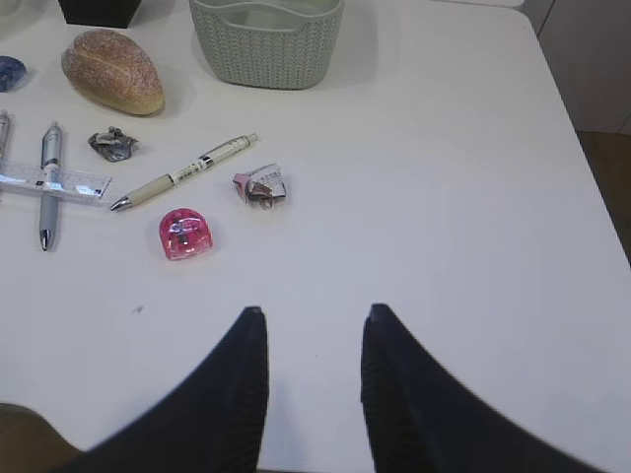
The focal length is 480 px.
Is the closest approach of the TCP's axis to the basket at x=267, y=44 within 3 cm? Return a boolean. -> false
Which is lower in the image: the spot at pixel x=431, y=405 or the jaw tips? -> In the image, the spot at pixel x=431, y=405 appears lower than the jaw tips.
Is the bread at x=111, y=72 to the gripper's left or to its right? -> Looks like left.
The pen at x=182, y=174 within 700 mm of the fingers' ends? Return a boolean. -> true
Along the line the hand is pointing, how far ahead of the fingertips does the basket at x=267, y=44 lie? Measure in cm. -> Around 40 cm forward.
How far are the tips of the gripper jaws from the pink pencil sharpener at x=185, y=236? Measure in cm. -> Approximately 27 cm.
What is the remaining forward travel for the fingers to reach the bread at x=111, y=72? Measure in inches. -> Approximately 14 in.
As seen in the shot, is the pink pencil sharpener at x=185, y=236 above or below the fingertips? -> The pink pencil sharpener at x=185, y=236 appears above the fingertips in the shot.
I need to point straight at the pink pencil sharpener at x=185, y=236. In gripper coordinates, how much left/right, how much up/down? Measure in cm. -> Go 9 cm left and 10 cm down.
